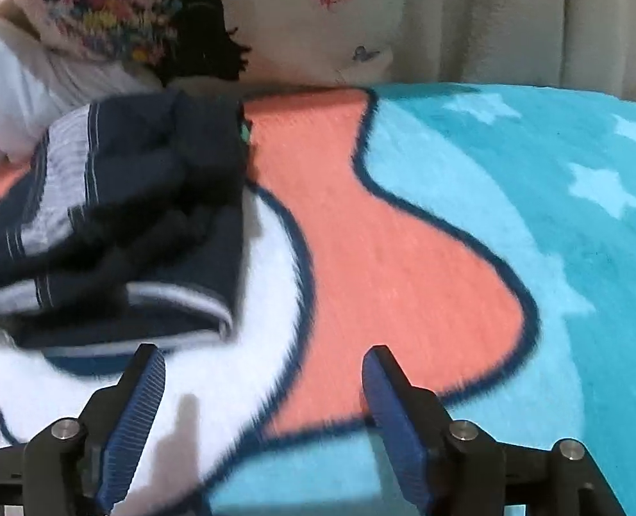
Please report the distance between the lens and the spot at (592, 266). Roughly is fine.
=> Approx. 17 cm
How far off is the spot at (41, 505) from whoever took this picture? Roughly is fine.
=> Approx. 5 cm
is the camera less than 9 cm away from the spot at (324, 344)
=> No
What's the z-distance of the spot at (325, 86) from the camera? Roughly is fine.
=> Approx. 29 cm
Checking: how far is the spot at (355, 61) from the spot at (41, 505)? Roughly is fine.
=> Approx. 31 cm
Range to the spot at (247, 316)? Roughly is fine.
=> Approx. 17 cm
